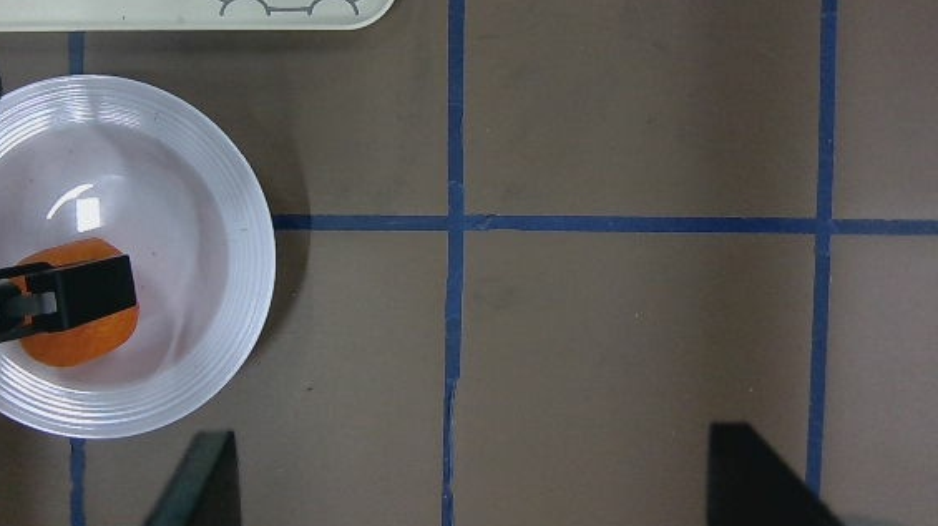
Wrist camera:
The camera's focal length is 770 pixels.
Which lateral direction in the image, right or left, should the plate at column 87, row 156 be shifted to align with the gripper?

right

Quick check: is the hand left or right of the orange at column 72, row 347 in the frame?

right

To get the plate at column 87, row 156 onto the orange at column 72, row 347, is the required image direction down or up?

down

